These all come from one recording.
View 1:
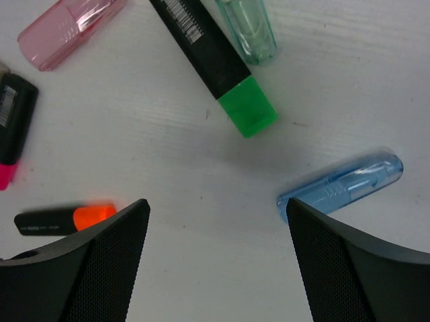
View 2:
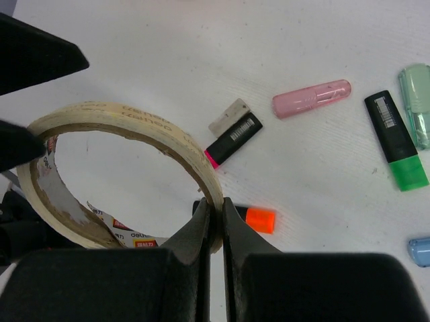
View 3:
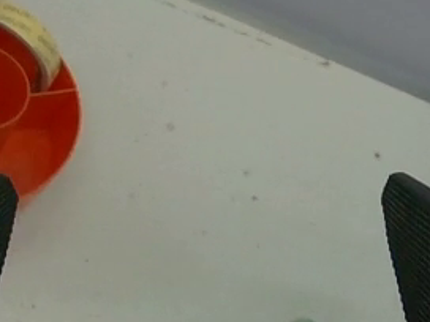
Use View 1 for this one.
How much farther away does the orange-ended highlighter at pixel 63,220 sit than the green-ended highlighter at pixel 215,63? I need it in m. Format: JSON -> {"value_m": 0.07}
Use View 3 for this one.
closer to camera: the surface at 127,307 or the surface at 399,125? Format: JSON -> {"value": "surface at 127,307"}
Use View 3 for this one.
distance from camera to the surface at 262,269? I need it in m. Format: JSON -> {"value_m": 0.59}
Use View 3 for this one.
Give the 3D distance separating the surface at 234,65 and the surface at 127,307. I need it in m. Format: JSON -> {"value_m": 0.29}
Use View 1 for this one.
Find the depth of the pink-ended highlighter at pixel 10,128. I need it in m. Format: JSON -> {"value_m": 0.20}
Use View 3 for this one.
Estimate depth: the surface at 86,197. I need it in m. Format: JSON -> {"value_m": 0.53}
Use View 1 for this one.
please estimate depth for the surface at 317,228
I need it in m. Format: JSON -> {"value_m": 0.10}
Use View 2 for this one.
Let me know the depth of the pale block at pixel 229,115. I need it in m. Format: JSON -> {"value_m": 0.33}
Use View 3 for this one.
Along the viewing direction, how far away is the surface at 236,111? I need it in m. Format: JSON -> {"value_m": 0.64}
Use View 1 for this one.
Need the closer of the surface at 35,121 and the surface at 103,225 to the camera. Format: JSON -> {"value": "surface at 103,225"}
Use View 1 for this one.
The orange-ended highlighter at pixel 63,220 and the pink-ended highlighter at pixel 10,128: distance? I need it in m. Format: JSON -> {"value_m": 0.09}
